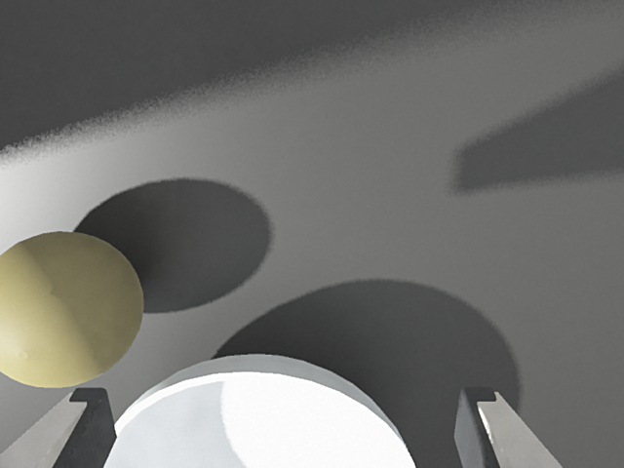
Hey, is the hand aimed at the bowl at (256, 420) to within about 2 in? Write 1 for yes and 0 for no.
0
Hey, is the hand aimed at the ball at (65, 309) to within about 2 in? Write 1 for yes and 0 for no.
0
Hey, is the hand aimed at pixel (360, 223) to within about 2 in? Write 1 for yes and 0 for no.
1
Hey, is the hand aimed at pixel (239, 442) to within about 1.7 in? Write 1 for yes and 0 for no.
0
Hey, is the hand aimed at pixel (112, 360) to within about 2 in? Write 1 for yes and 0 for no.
0
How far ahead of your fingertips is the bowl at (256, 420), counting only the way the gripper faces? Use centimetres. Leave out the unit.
8.6
